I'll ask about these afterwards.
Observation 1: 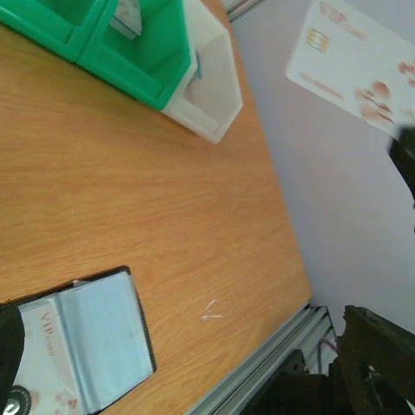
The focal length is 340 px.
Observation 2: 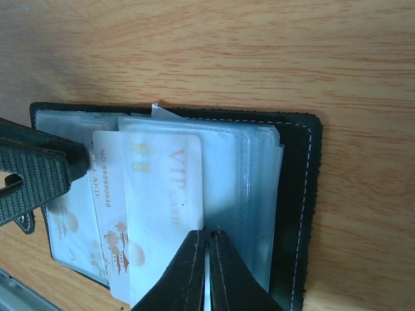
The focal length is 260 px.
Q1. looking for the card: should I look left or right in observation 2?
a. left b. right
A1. a.

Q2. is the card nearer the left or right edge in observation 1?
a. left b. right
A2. b.

